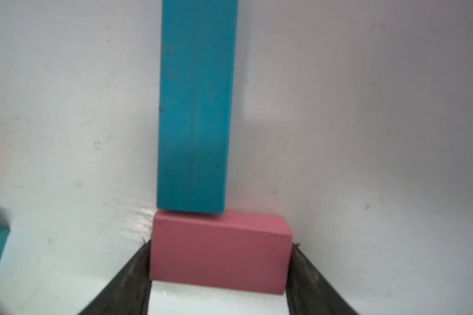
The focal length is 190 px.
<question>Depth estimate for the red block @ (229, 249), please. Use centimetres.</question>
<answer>7.8cm.</answer>
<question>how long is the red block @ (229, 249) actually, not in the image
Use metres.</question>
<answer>0.057m.</answer>
